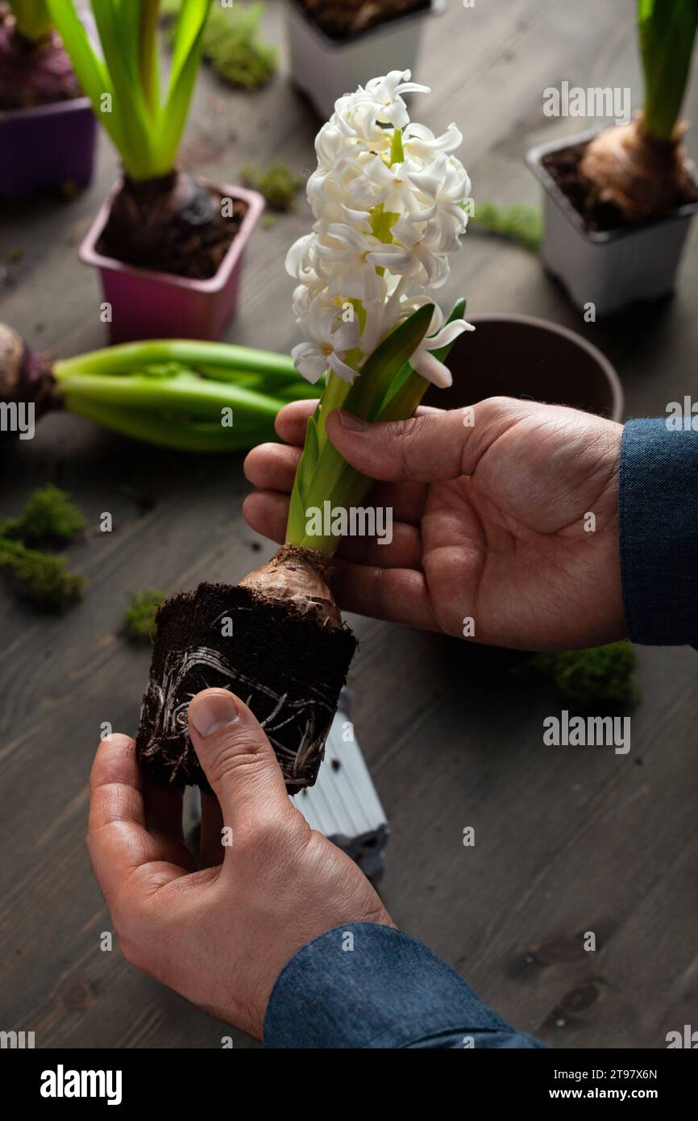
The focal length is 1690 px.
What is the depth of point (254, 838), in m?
0.665
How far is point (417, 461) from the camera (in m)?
0.748
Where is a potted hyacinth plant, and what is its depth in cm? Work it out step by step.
Location: (361, 373)
Edges: (204, 788), (405, 77)
Span in pixels = √((405 − 204)² + (788 − 77)²) = 739 px
Physical span ≈ 31.3 cm
Distance from the camera = focal length × physical span ÷ span in pixels = 1690 × 31.3 ÷ 739 = 71.6 cm
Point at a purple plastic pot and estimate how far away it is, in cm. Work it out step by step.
Location: (167, 289)
Edges: (109, 302), (241, 260)
Span in pixels = √((241 − 109)² + (302 − 260)²) = 139 px
Physical span ≈ 7.8 cm
Distance from the camera = focal length × physical span ÷ span in pixels = 1690 × 7.8 ÷ 139 = 94.8 cm
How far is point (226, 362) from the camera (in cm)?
92.1
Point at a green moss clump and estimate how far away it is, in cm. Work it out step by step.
Location: (591, 673)
Edges: (517, 669), (632, 676)
Span in pixels = √((632 − 517)² + (676 − 669)²) = 115 px
Physical span ≈ 5.9 cm
Distance from the camera = focal length × physical span ÷ span in pixels = 1690 × 5.9 ÷ 115 = 86.7 cm
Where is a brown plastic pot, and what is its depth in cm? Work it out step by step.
Location: (529, 367)
Edges: (448, 358), (619, 380)
Span in pixels = √((619 − 448)² + (380 − 358)²) = 172 px
Physical span ≈ 8.8 cm
Distance from the camera = focal length × physical span ÷ span in pixels = 1690 × 8.8 ÷ 172 = 86.5 cm
